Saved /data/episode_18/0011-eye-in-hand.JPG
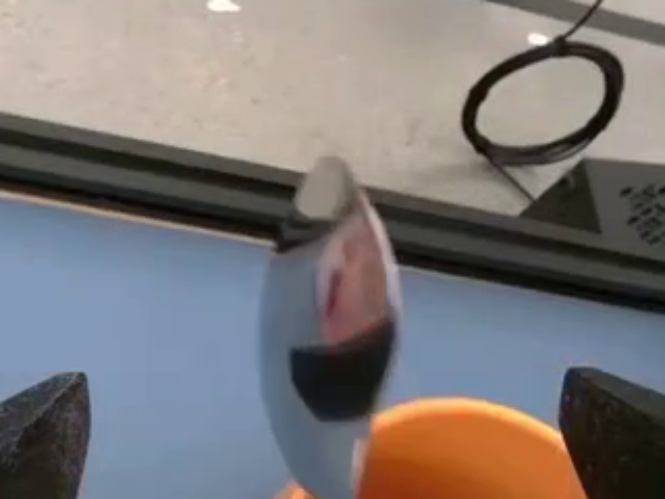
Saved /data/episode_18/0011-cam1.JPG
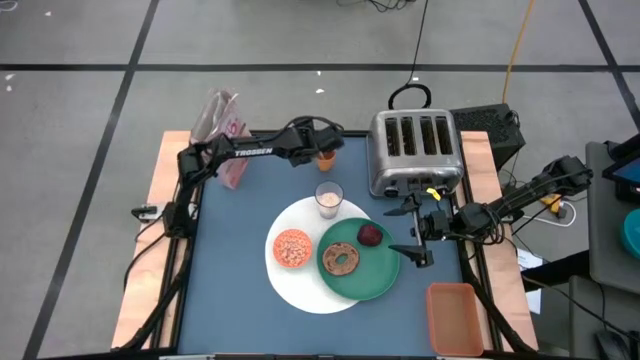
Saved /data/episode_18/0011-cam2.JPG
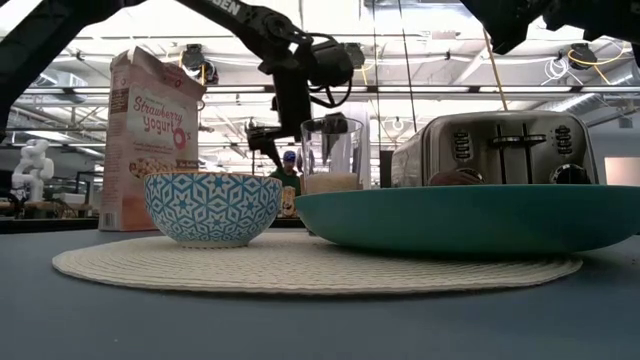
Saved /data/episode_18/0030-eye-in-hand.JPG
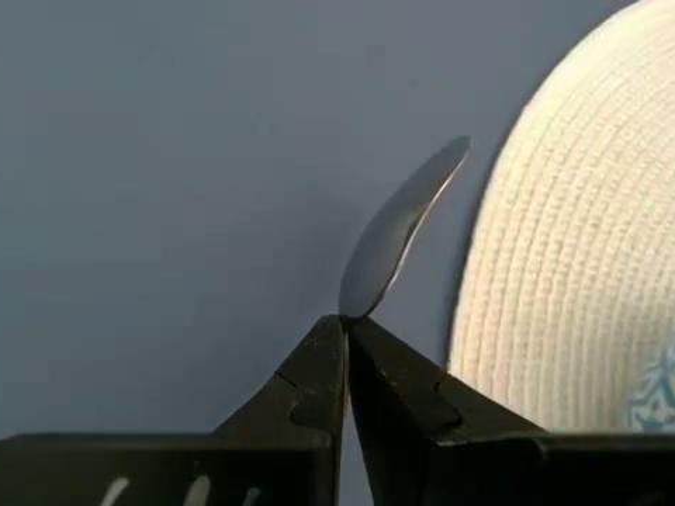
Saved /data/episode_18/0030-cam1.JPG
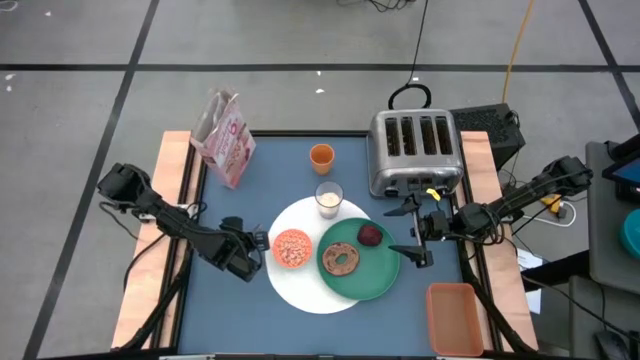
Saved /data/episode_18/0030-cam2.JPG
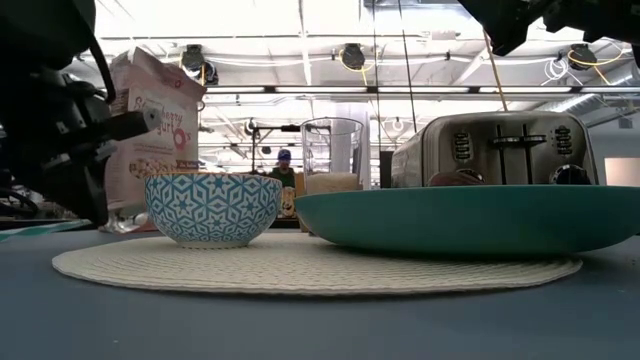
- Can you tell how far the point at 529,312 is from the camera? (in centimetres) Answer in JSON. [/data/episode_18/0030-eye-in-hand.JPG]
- {"answer_cm": 13.4}
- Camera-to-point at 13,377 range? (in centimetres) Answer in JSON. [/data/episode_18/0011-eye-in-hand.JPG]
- {"answer_cm": 19.4}
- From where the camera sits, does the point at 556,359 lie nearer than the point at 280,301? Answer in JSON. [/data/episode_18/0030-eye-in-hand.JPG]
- {"answer": false}
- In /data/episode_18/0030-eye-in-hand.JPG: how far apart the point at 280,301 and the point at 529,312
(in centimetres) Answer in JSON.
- {"answer_cm": 7.2}
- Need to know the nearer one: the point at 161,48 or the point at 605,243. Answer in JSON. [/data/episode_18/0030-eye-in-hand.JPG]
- {"answer": "point at 161,48"}
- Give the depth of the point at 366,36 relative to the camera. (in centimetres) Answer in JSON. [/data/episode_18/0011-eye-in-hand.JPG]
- {"answer_cm": 117.1}
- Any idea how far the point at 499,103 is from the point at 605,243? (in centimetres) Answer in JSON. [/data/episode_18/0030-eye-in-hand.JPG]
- {"answer_cm": 5.3}
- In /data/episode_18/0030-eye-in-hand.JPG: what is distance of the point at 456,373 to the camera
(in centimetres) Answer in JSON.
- {"answer_cm": 12.5}
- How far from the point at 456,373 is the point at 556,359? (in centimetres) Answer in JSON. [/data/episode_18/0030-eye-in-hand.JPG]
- {"answer_cm": 3.3}
